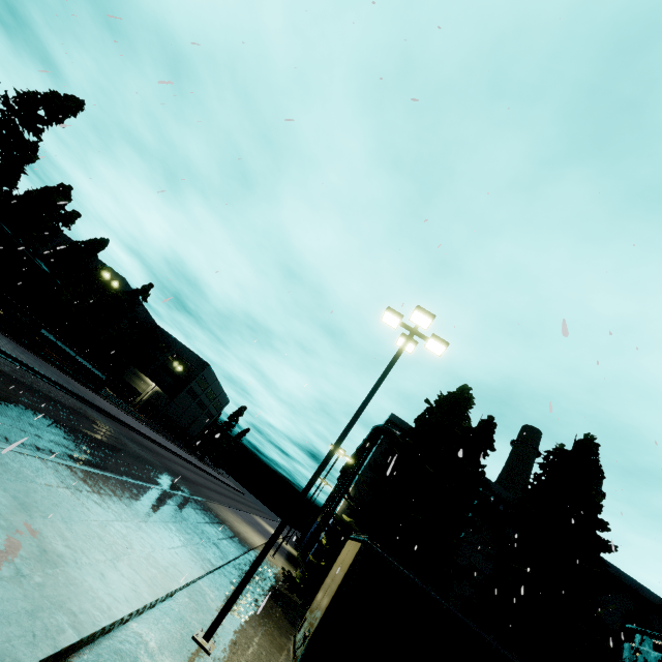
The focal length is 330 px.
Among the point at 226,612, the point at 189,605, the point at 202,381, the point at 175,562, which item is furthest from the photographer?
the point at 202,381

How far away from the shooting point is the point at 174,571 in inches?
350

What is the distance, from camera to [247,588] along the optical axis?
44.2ft

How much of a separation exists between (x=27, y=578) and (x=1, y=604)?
0.79 metres

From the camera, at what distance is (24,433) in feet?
34.6

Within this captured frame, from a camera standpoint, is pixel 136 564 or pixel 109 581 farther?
pixel 136 564

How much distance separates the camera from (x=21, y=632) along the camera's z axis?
3.93 metres

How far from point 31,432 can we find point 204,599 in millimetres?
7898

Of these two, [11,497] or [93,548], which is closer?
[11,497]

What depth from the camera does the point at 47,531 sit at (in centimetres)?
616

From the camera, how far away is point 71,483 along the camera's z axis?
8.98 meters

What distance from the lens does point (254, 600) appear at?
41.7 feet

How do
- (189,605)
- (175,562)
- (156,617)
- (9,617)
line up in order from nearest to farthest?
(9,617), (156,617), (189,605), (175,562)

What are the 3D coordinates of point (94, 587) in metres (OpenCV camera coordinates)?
(-4.10, 4.44, 5.74)

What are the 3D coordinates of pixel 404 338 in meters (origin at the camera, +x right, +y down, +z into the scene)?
(2.71, 0.28, 12.14)

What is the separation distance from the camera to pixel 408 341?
11.3 m

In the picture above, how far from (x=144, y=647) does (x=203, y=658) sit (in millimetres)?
1687

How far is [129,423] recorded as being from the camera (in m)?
33.2

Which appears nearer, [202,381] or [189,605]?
[189,605]

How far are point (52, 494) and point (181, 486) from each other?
19381 millimetres

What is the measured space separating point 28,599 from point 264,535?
35.1 meters

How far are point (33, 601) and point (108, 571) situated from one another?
7.56 feet

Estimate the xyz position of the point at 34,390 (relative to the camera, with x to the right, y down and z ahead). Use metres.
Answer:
(-15.07, 3.02, 16.83)
